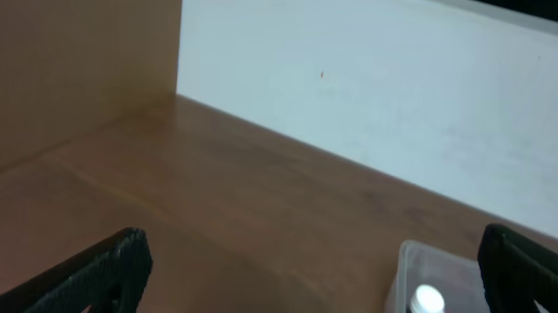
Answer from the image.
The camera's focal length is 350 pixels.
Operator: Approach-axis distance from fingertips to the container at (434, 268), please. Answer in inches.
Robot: 9.4
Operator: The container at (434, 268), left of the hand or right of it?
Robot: right
